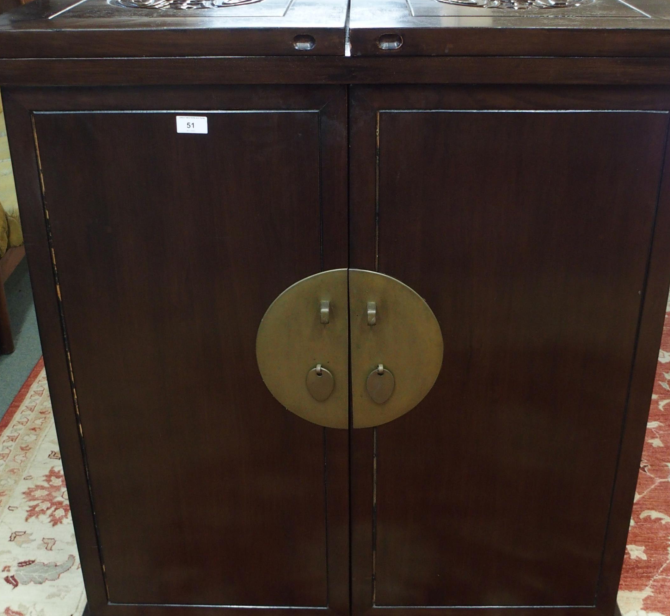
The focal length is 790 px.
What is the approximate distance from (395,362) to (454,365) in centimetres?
9

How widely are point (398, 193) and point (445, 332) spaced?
0.22m

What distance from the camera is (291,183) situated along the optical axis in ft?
3.48

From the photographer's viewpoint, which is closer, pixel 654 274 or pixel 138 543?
pixel 654 274

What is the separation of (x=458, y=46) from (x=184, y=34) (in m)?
0.33

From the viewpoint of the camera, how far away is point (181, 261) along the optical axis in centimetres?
112

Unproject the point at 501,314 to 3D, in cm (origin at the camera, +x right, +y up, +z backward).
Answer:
(24, -1, -113)

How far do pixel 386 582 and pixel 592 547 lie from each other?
345 mm

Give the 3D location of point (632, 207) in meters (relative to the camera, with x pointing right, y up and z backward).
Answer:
(0.40, 0.14, -1.06)

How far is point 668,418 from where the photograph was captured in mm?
2130

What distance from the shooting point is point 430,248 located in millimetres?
1096

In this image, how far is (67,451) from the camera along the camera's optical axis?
48.7 inches

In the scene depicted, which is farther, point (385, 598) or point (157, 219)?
point (385, 598)

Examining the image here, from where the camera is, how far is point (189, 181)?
107cm

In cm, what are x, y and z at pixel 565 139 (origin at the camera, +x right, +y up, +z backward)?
(30, 22, -103)

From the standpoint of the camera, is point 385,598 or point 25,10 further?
point 385,598

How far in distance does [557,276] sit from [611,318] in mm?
106

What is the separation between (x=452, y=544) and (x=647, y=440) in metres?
0.99

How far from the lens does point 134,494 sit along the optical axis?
1.27 metres

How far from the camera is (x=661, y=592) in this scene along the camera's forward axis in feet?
5.10

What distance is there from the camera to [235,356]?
1173mm
